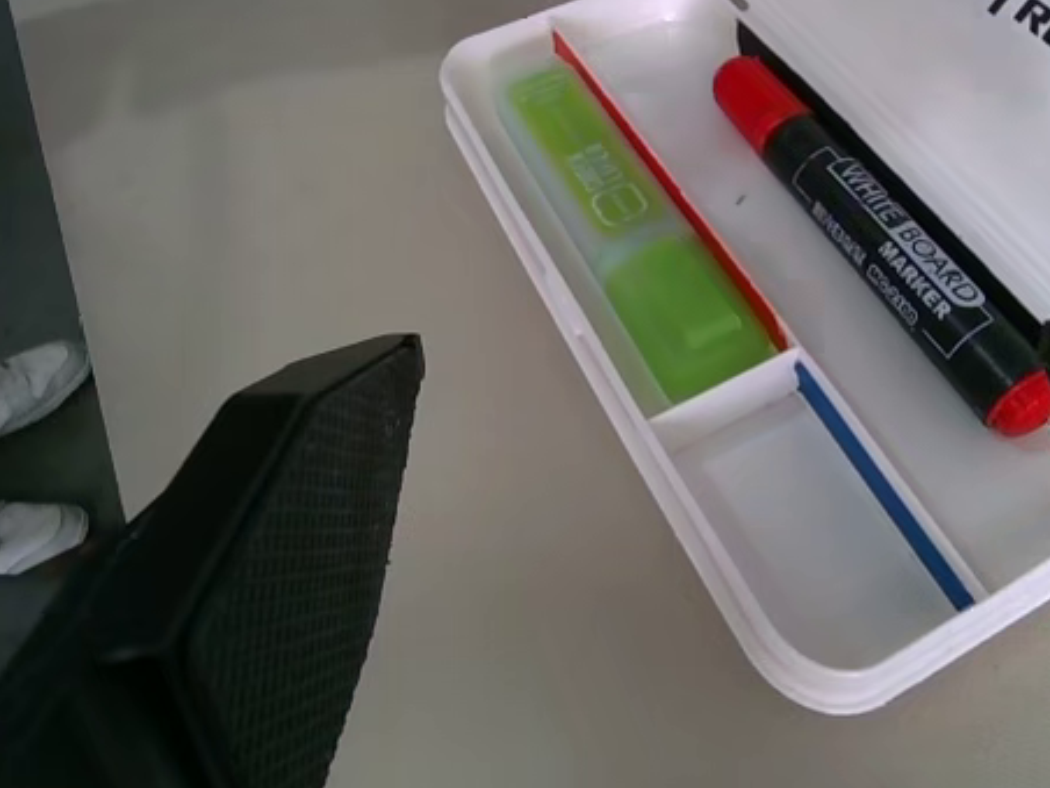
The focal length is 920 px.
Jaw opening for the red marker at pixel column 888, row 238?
around 1.8 cm

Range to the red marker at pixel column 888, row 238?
around 21.2 cm

